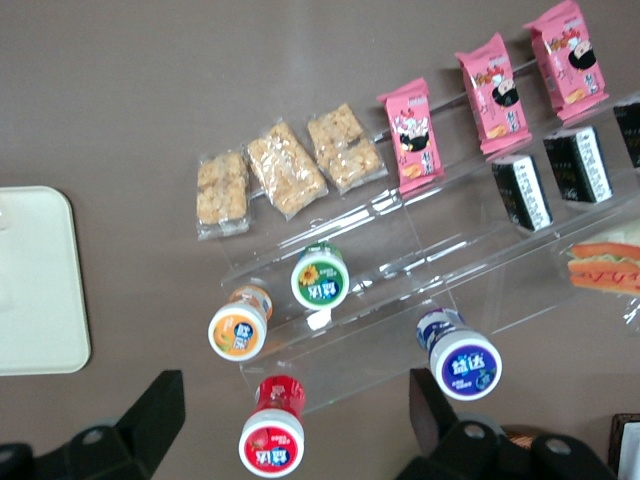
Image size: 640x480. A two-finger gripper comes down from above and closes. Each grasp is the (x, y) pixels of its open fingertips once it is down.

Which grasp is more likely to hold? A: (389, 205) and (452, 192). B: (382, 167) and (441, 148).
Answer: B

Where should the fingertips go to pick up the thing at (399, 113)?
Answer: [[382, 148], [435, 134]]

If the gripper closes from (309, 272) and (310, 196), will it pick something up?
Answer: No

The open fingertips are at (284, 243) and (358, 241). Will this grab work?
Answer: No

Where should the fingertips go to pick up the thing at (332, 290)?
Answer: [[283, 273], [356, 277]]

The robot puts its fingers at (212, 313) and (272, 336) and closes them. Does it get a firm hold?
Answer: Yes

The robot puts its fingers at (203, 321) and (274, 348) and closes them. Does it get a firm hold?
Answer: Yes

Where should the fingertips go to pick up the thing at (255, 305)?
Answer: [[210, 305], [274, 340]]

